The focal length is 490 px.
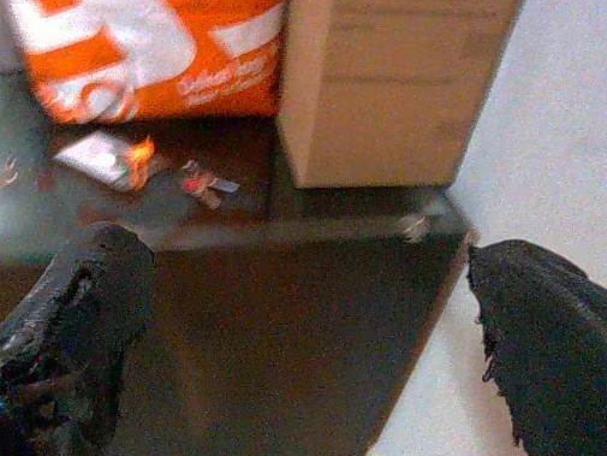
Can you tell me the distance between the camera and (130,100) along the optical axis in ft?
1.81

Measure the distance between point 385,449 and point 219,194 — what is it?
0.55 metres

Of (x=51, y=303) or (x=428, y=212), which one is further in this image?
(x=428, y=212)

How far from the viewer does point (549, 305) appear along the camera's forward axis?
0.263 ft

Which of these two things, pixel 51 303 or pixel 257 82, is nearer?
pixel 51 303

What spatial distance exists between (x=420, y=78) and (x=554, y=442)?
423 mm

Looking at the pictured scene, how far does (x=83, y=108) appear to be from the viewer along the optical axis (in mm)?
554

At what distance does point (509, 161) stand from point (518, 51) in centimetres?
9.8

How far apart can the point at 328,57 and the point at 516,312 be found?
37.8cm

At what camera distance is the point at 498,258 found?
96 millimetres

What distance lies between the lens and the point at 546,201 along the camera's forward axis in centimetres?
41.4

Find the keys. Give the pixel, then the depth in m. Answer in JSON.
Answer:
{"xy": [204, 183], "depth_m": 0.516}

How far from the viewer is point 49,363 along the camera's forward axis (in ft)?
0.20

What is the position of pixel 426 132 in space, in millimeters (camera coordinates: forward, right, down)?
(505, 126, -98)

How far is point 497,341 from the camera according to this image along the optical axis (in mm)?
95

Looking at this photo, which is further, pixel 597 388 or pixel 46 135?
pixel 46 135

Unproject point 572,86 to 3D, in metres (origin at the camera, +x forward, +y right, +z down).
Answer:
(0.379, 0.206, -0.109)

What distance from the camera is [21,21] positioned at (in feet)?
1.67
